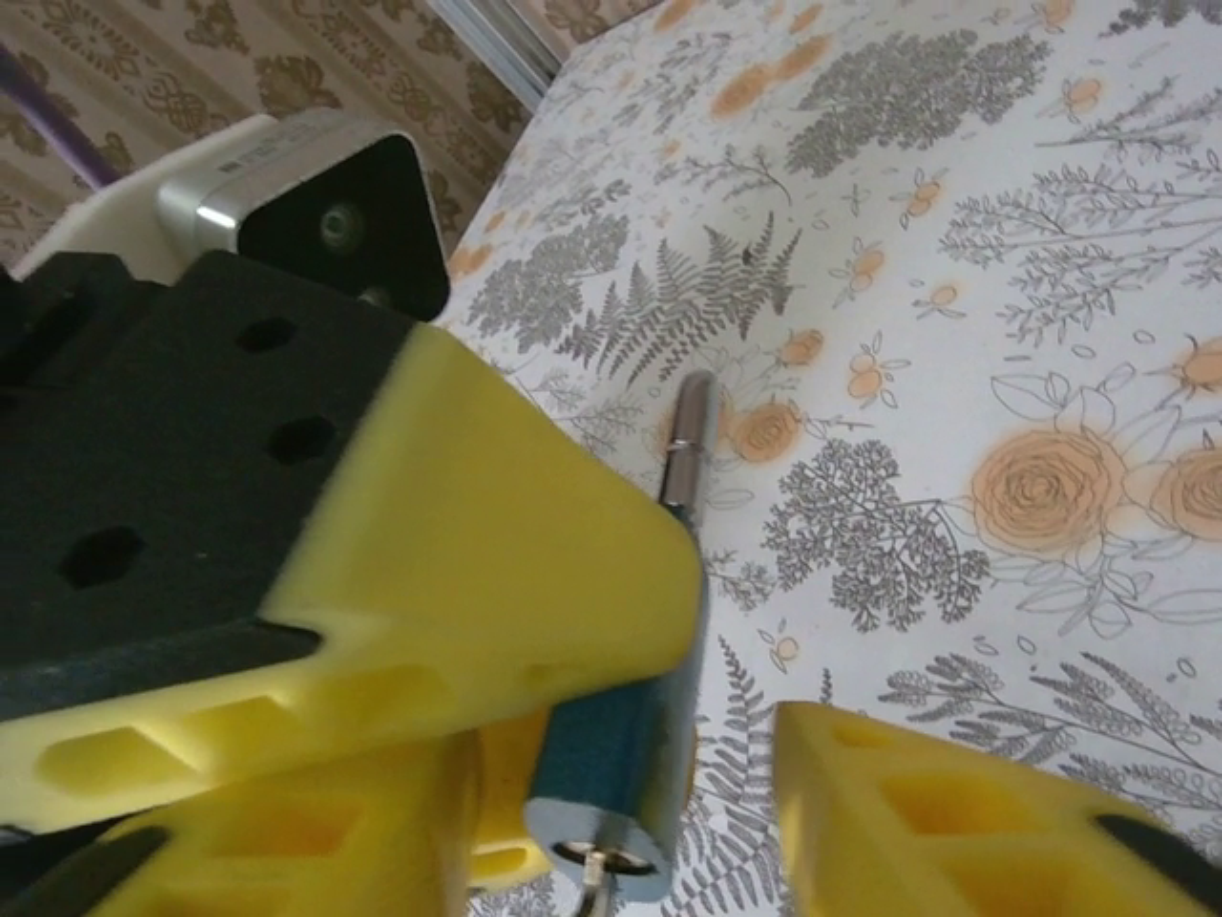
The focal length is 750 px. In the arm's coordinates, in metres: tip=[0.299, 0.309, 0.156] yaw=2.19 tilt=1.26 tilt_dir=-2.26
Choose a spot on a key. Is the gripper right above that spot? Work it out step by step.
Key: at (602, 883)
Going straight down, the gripper lands at: (626, 742)
Error right in the picture ≈ 0.001 m
Error up in the picture ≈ -0.017 m
Picture right, in the arm's axes = (cos(yaw), sin(yaw)) = (cos(2.19), sin(2.19)) = (-0.580, 0.814)
Picture up, in the arm's axes = (-sin(yaw), cos(yaw)) = (-0.814, -0.580)
Move = error right × picture right + error up × picture up = 0.001 × (-0.580, 0.814) + (-0.017) × (-0.814, -0.580) = (0.013, 0.011) m
Goal = tip + move = (0.299, 0.309) + (0.013, 0.011) = (0.312, 0.320) m
Length of the move = √(0.013² + 0.011²) = 0.017 m
Lined up (within 0.02 m)? 0.017 < 0.02, so yes
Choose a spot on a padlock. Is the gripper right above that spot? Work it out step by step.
Padlock: at (621, 755)
Going straight down, the gripper lands at: (626, 742)
Error right in the picture ≈ 0.015 m
Error up in the picture ≈ -0.010 m
Picture right, in the arm's axes = (cos(yaw), sin(yaw)) = (cos(2.19), sin(2.19)) = (-0.580, 0.814)
Picture up, in the arm's axes = (-sin(yaw), cos(yaw)) = (-0.814, -0.580)
Move = error right × picture right + error up × picture up = 0.015 × (-0.580, 0.814) + (-0.010) × (-0.814, -0.580) = (-0.001, 0.018) m
Goal = tip + move = (0.299, 0.309) + (-0.001, 0.018) = (0.298, 0.327) m
Length of the move = √((-0.001)² + 0.018²) = 0.018 m
Lined up (within 0.02 m)? 0.018 < 0.02, so yes
